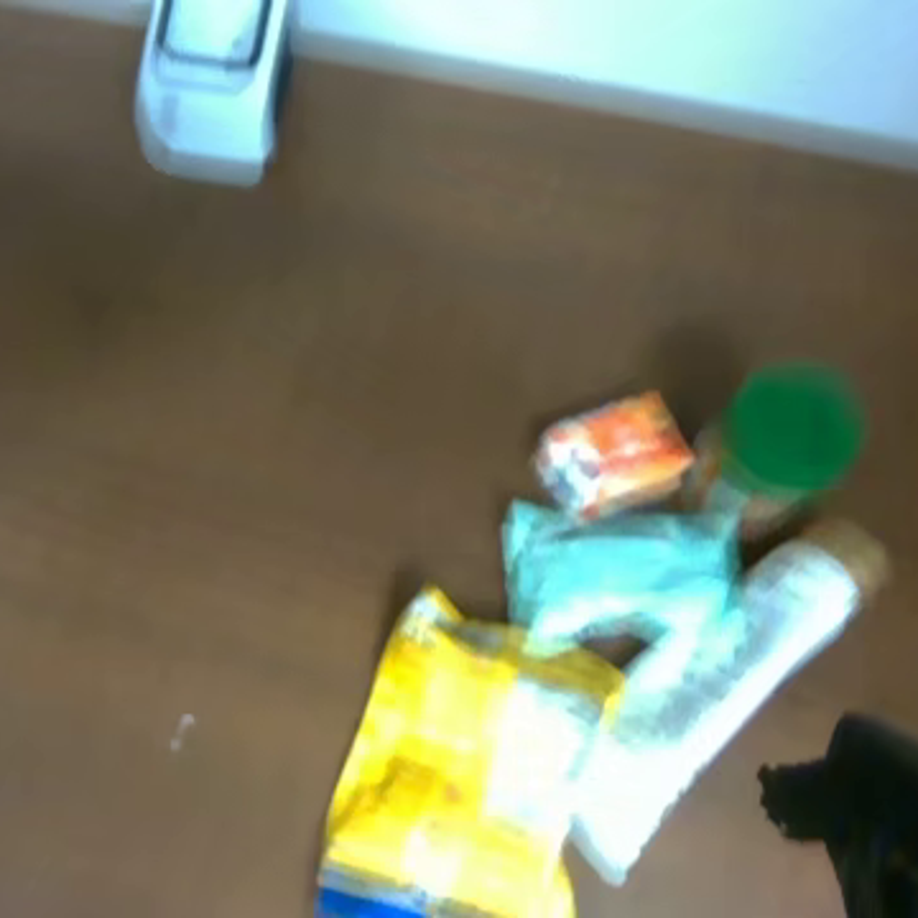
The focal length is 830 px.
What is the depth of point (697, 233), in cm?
57.8
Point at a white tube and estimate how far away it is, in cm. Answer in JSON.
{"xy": [717, 694], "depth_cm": 42.0}
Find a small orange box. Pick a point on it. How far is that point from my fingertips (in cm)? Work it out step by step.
Where the fingertips would meet: pixel (386, 760), depth ≈ 9.5 cm
Small orange box: pixel (615, 452), depth ≈ 48.4 cm
Forward = object depth - fingertip depth = 48.4 - 9.5 = 38.9 cm
Right of the fingertips ≈ 13.3 cm
Down from the fingertips ≈ -3.7 cm
Total distance = √(forward² + right² + down²) = √(38.9² + 13.3² + (-3.7)²) = 41.3 cm
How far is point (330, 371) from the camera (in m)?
0.534
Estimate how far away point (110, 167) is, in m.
0.600
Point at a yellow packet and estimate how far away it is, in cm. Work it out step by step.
Pixel: (470, 763)
Opposite edges: (350, 747), (560, 788)
Apparent span = √((560 - 350)² + (788 - 747)²) = 214 px
Actual span ≈ 11.1 cm
Distance = focal length × actual span / apparent span = 830 × 11.1 / 214 = 43.1 cm
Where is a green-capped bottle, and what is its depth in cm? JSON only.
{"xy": [791, 427], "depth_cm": 42.6}
